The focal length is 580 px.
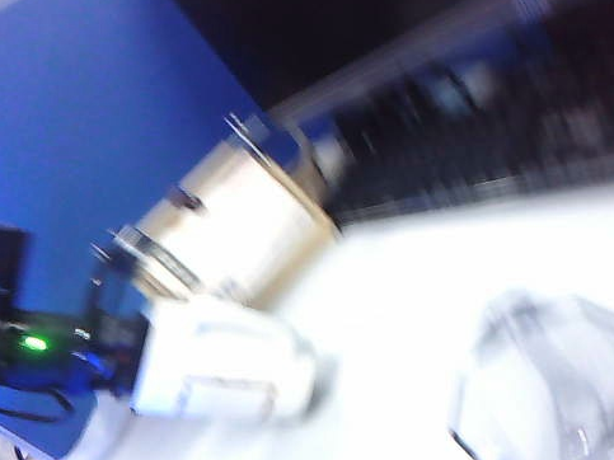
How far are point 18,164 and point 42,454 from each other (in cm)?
34.4

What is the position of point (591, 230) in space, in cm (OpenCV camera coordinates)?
(20.3, 0.0, 40.0)

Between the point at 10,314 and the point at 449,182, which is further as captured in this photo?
the point at 449,182

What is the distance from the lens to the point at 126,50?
32.43 inches

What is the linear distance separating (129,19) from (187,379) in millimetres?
590

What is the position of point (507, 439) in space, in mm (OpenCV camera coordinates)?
(114, 119, 320)

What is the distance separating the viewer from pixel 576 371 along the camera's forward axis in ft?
1.062

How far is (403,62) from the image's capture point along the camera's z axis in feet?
1.756

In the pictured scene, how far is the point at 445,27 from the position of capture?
493 mm

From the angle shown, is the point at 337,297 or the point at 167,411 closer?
the point at 167,411

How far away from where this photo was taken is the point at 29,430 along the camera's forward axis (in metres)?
0.695

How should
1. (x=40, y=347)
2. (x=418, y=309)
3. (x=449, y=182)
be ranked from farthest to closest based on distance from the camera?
(x=449, y=182)
(x=418, y=309)
(x=40, y=347)

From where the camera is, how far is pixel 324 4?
0.534 metres

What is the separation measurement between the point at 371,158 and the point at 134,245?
305mm

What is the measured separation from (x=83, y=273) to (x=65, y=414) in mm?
172

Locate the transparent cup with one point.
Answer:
[598,426]

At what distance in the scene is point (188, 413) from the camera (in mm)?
435

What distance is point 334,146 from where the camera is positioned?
0.814m
